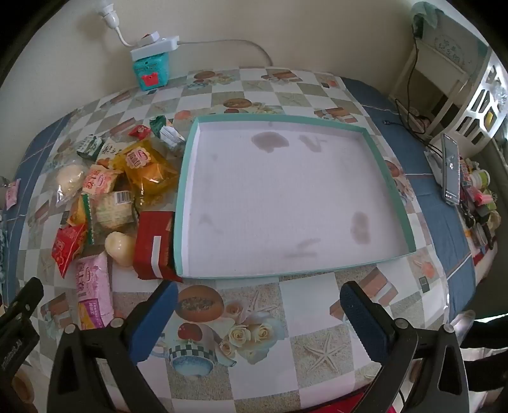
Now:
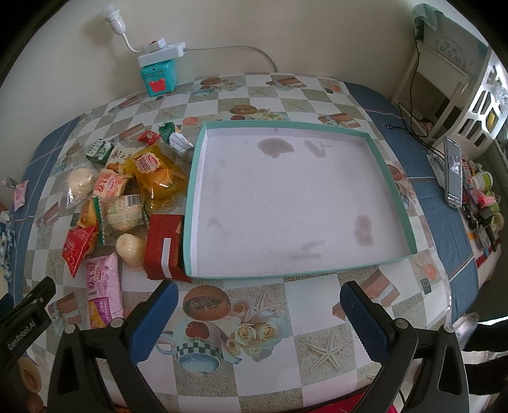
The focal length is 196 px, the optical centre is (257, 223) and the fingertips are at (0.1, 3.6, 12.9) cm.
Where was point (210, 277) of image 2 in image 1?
[202, 277]
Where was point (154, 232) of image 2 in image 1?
[144, 230]
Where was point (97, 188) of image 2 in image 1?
[87, 185]
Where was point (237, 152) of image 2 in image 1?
[230, 146]
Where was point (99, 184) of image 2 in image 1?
[89, 180]
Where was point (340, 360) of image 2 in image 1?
[338, 361]
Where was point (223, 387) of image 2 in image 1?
[218, 390]
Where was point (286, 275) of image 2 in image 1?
[282, 274]
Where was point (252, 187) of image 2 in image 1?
[246, 183]
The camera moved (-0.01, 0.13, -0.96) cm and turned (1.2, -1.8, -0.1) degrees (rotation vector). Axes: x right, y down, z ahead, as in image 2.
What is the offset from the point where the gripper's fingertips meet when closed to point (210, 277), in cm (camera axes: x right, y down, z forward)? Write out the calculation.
In image 1: (202, 277)
Lens distortion: small
With the camera's turn undone = (202, 277) rotated by (-1.2, 1.8, 0.1) degrees = (208, 281)
Parallax in y = 281 - 277 = 4 px, too small to triangulate
Depth: about 18.0 cm
Right of the camera: about -4.5 cm
Down from the camera: about 5.2 cm
From the fingertips = (right, down, depth) - fingertips = (-4.5, 5.2, 18.0) - (0.1, 3.6, 12.9) = (-4.6, 1.6, 5.1) cm
Is that point where the fingertips would close? no
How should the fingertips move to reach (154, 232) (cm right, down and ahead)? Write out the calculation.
In image 1: (144, 230)
Lens distortion: too large to triangulate
Depth: about 19.5 cm
Right of the camera: about -11.3 cm
Down from the camera: about 1.0 cm
From the fingertips = (right, down, depth) - fingertips = (-11.3, 1.0, 19.5) - (0.1, 3.6, 12.9) = (-11.4, -2.6, 6.6) cm
Is that point where the fingertips would close? no
